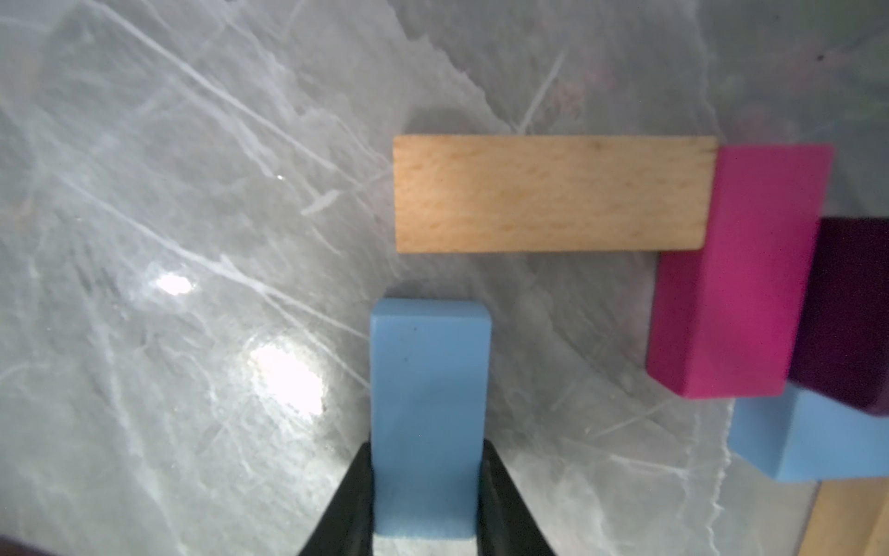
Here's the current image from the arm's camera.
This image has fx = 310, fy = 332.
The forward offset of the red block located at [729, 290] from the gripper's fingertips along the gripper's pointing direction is 0.6 centimeters.
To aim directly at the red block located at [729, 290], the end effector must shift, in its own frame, up.
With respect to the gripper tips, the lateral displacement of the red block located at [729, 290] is 7.5 centimeters right.
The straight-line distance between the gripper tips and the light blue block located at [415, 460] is 2.2 centimeters.
